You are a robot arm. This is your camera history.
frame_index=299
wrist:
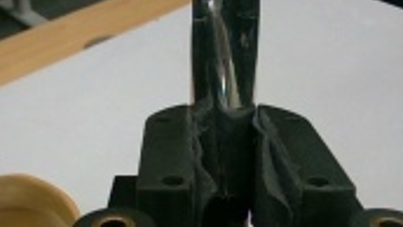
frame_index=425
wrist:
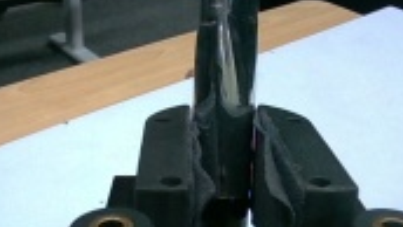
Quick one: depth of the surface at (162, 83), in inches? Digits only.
16.1
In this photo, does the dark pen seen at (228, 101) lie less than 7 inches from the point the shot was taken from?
Yes.
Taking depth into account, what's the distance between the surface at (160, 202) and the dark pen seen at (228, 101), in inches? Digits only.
0.8
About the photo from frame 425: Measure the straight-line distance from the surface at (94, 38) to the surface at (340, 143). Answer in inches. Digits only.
68.0
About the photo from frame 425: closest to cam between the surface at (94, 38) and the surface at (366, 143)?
surface at (366, 143)
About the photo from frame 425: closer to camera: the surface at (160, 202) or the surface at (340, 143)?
surface at (160, 202)
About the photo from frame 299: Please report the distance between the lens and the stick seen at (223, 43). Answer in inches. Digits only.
3.3
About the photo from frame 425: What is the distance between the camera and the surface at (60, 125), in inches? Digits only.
12.6
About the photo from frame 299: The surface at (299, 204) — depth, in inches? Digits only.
3.1
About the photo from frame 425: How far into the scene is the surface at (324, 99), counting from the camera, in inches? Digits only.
15.0
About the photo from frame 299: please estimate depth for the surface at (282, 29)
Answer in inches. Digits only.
19.6
